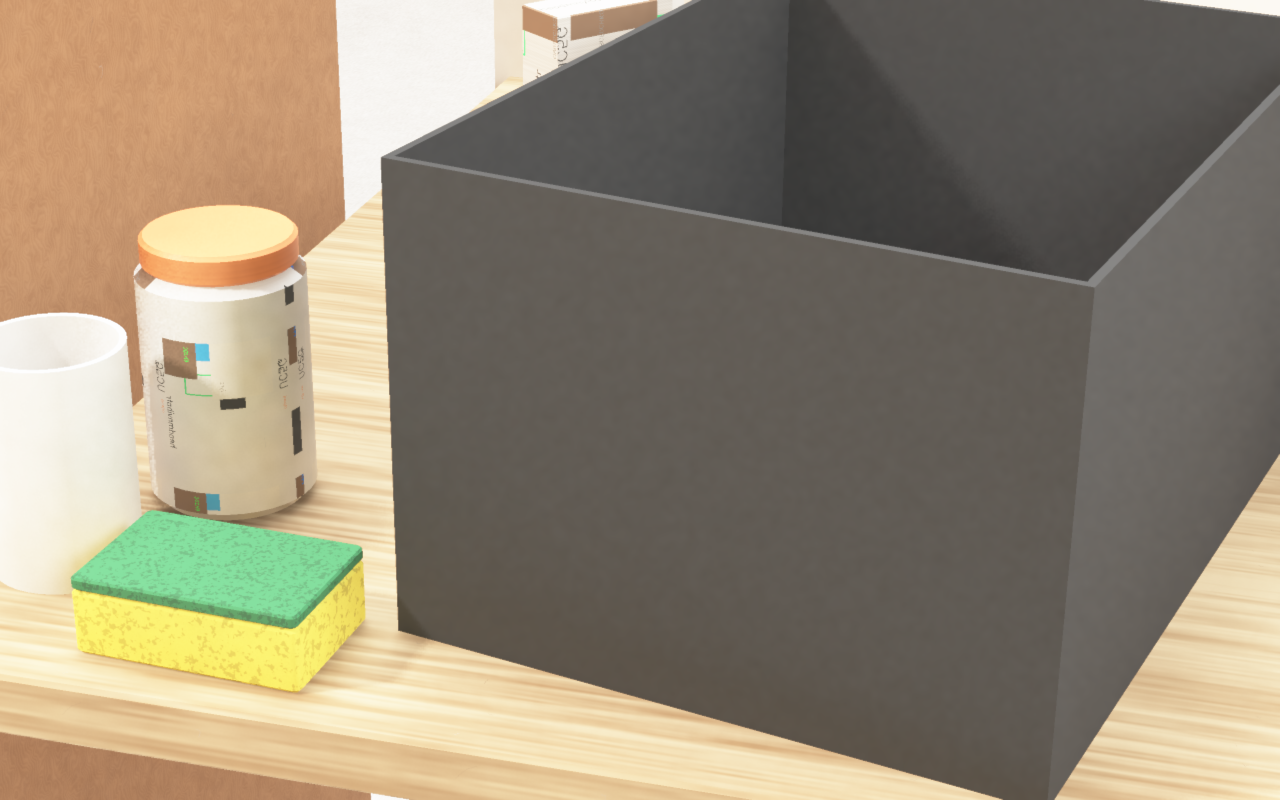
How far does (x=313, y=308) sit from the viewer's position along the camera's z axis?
140.9cm

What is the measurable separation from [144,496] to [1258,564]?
21.20 inches

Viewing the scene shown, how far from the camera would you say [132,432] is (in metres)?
1.095

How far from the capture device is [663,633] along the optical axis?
994mm

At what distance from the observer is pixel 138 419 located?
1.265 metres

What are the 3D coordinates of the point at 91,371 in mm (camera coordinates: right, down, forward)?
(-242, -13, 1056)

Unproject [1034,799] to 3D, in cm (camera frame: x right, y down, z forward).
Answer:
(15.4, 15.6, 93.8)

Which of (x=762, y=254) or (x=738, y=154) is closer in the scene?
(x=762, y=254)

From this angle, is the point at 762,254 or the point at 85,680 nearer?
the point at 762,254

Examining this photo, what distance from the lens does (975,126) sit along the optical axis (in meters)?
1.279

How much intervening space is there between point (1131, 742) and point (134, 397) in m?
0.847

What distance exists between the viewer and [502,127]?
1.049m

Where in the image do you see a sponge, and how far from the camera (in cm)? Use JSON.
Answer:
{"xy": [220, 600], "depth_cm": 101.0}

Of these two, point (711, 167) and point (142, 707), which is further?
point (711, 167)

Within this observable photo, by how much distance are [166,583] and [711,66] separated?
1.320ft

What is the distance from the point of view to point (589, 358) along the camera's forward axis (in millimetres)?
961

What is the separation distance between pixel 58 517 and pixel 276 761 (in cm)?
16.3

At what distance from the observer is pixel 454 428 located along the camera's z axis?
3.302ft
